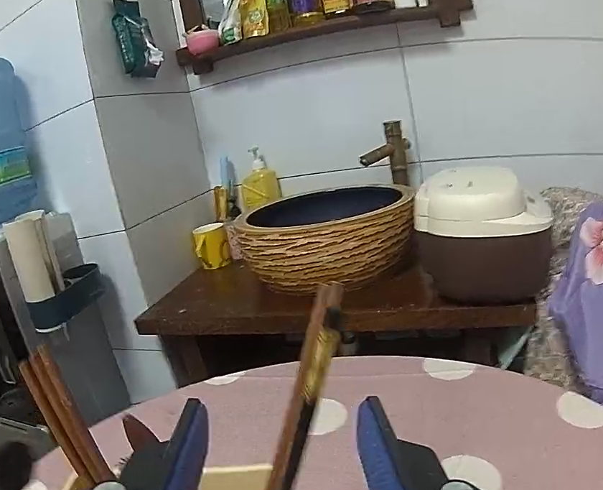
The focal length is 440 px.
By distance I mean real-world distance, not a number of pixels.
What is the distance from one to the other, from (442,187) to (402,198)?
0.160 m

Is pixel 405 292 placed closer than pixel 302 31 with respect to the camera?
Yes

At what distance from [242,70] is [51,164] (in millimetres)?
558

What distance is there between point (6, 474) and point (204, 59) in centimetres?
115.8

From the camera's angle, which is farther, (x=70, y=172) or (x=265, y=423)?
(x=70, y=172)

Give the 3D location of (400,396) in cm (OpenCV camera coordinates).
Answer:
(11.9, 17.7, 49.4)

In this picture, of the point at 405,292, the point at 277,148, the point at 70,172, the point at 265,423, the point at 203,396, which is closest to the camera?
the point at 265,423

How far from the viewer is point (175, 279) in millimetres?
1067

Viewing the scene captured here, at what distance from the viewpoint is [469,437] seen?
402 mm

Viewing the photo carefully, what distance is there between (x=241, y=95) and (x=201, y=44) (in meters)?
0.186

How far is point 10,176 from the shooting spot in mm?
801

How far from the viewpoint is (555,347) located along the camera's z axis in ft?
2.079

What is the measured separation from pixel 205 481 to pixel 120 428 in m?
0.364

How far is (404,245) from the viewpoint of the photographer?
83.2cm

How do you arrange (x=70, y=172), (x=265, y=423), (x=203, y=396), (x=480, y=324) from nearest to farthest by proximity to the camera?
1. (x=265, y=423)
2. (x=203, y=396)
3. (x=480, y=324)
4. (x=70, y=172)

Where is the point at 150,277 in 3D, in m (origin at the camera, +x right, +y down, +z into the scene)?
(-0.347, 0.071, 0.975)

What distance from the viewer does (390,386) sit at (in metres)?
0.517

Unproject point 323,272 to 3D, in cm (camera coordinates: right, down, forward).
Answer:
(3.9, 4.9, 78.9)

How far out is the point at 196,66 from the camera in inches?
44.63

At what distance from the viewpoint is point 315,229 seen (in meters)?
0.756

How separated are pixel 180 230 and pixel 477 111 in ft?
2.657

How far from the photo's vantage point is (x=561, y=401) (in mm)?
413

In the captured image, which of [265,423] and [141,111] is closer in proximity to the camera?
[265,423]
